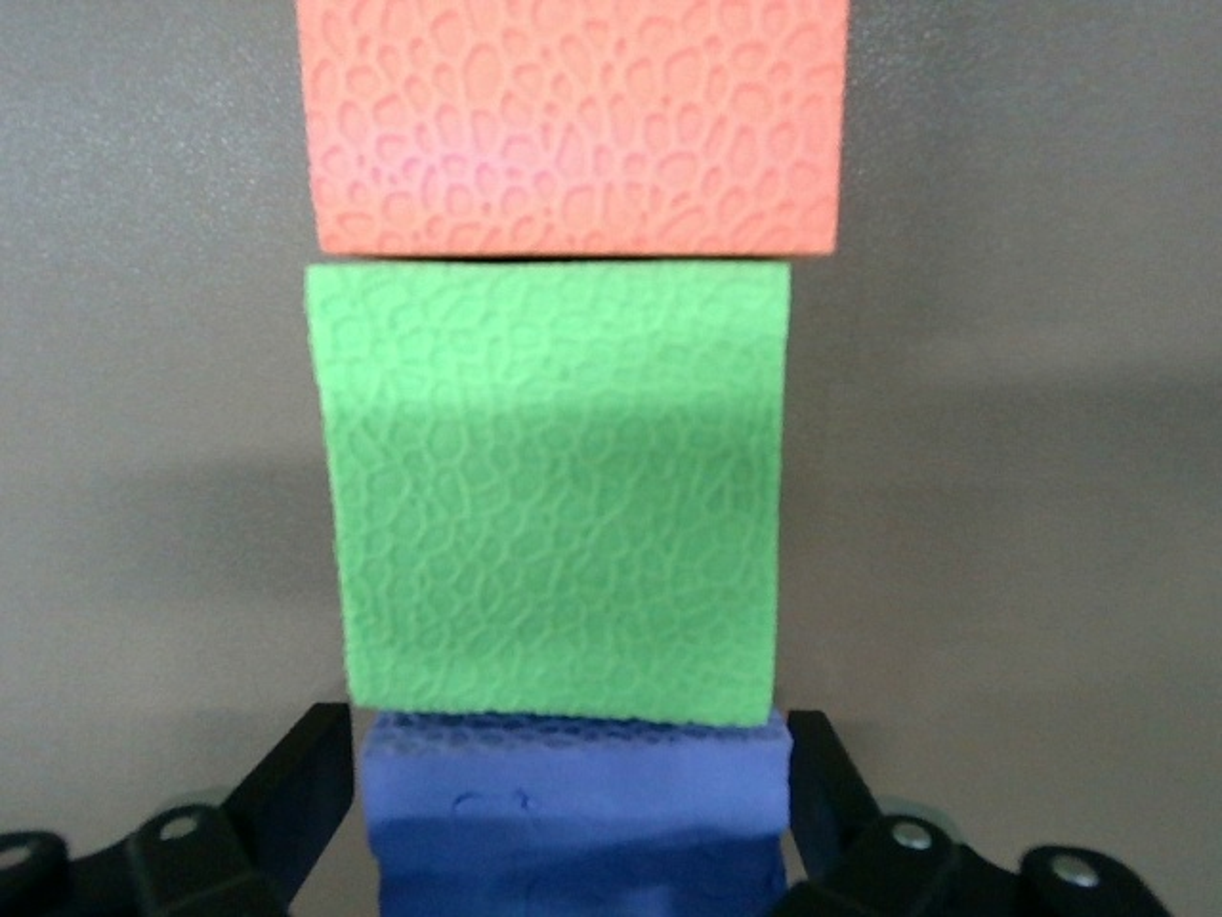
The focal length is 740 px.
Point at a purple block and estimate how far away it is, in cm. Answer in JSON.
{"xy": [571, 812], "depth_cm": 10.7}
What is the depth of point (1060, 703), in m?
0.16
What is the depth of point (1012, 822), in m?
0.16
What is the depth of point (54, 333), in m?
0.15
